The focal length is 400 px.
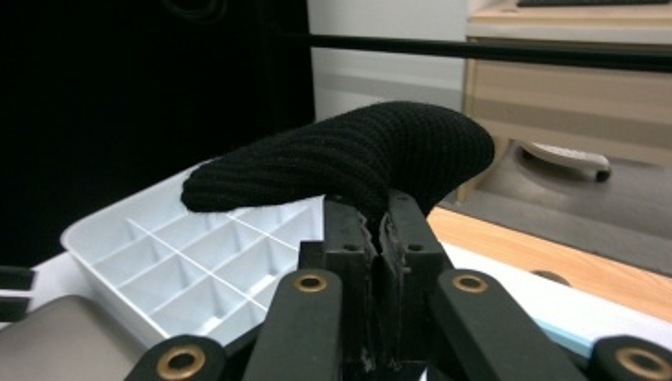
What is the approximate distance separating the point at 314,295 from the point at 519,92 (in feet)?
4.793

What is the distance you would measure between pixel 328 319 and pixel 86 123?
1423 mm

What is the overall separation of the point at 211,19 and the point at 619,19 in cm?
130.2

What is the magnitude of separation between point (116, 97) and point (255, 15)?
1.818 ft

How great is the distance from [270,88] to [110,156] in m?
0.619

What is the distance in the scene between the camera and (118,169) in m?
1.340

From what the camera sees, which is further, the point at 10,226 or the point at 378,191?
the point at 10,226

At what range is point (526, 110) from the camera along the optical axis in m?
1.358

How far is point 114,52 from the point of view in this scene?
1.248 m

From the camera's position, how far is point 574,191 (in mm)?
1630

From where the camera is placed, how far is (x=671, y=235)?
135.6cm

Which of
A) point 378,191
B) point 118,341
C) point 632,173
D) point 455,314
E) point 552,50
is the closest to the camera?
point 455,314

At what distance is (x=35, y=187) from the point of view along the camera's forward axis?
3.820ft

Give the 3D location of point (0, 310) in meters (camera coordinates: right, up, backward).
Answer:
(-0.310, -0.111, -0.359)

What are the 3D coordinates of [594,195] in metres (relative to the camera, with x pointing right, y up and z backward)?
(1.037, -0.019, -1.602)

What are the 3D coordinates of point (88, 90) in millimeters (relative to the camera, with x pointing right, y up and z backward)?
(-765, 309, -1213)

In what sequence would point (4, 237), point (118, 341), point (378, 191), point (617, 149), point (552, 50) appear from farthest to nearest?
point (617, 149), point (4, 237), point (552, 50), point (118, 341), point (378, 191)

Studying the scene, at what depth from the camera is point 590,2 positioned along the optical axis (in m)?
1.278

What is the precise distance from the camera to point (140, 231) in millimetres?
489

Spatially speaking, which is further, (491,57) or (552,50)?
(491,57)

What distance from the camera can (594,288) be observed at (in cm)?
44.2

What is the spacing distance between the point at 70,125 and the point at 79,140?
5.1cm

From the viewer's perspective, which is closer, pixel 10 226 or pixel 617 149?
pixel 10 226
